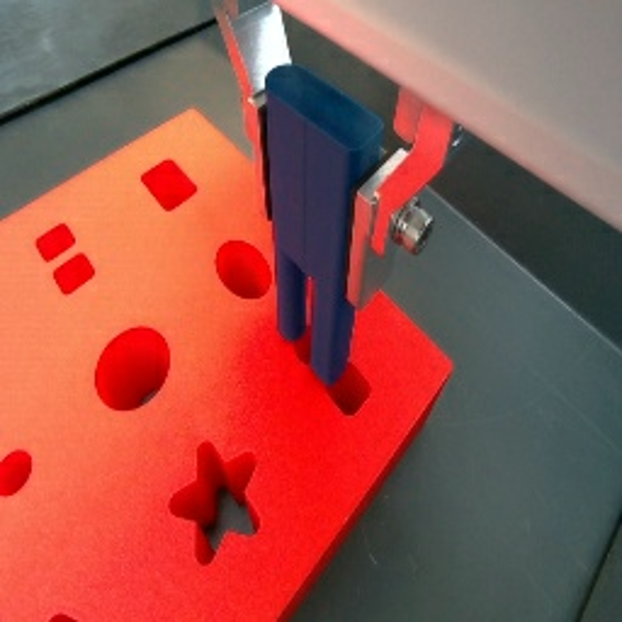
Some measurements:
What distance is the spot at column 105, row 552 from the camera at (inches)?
approximately 5.8 inches
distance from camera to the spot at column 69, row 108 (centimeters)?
approximately 36.0 centimeters
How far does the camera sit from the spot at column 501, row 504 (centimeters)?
approximately 20.8 centimeters
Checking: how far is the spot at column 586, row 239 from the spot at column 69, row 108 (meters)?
approximately 0.441 meters
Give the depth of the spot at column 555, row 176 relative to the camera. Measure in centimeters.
approximately 6.4 centimeters
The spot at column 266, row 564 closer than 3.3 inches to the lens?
no
